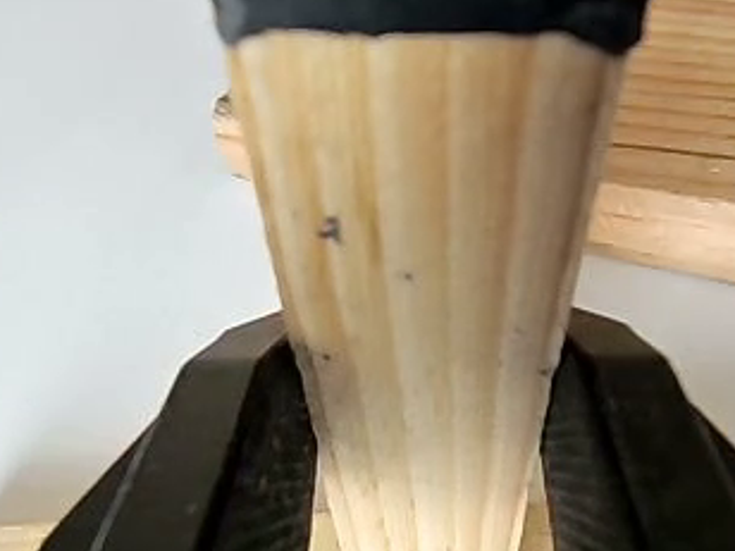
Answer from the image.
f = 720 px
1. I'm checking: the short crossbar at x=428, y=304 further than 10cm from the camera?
No.
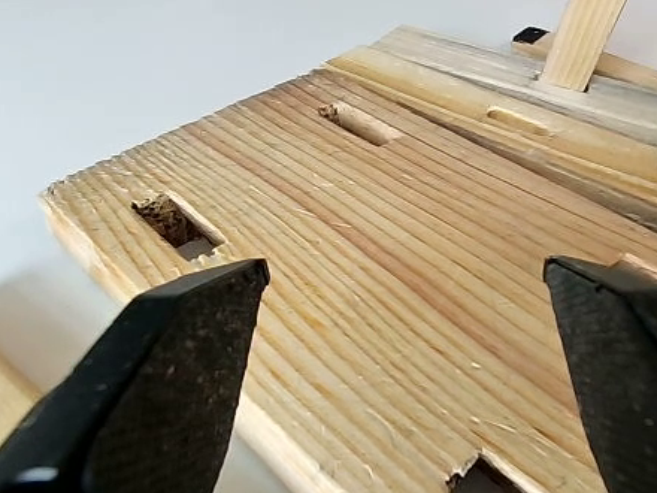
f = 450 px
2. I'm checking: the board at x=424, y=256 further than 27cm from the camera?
No.
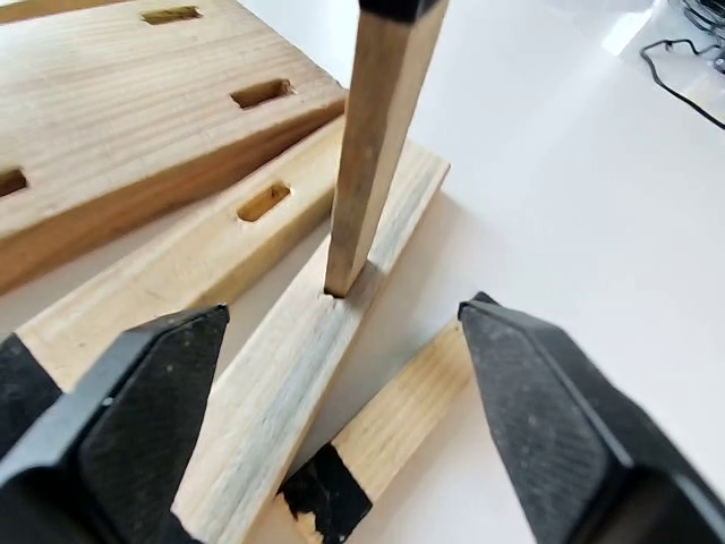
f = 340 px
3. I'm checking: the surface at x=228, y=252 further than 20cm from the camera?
No.
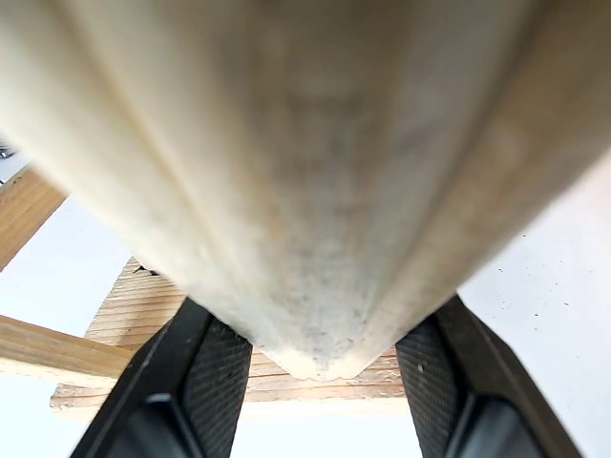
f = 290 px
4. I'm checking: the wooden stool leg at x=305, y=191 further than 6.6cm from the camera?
No.
